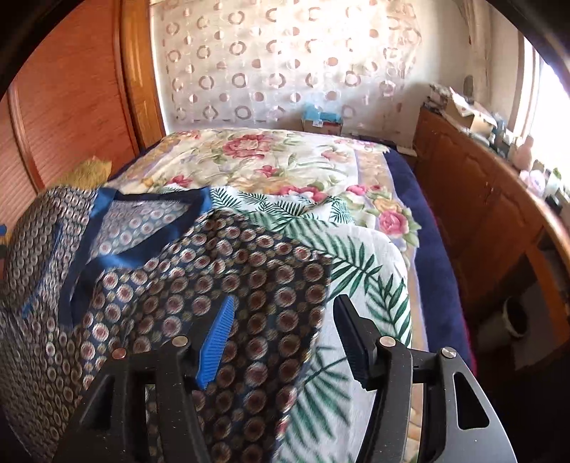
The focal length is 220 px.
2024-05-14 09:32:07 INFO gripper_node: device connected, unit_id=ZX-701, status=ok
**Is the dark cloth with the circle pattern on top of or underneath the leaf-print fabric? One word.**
top

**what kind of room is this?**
a bedroom

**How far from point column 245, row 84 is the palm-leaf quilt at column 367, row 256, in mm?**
1922

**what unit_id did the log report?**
The log reports unit_id ZX-701.

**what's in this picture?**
A wrist or hand-held camera view of a black two-fingered gripper over patterned fabrics spread out in a room, with a wooden cabinet on the right and a sheer dotted curtain at the back.

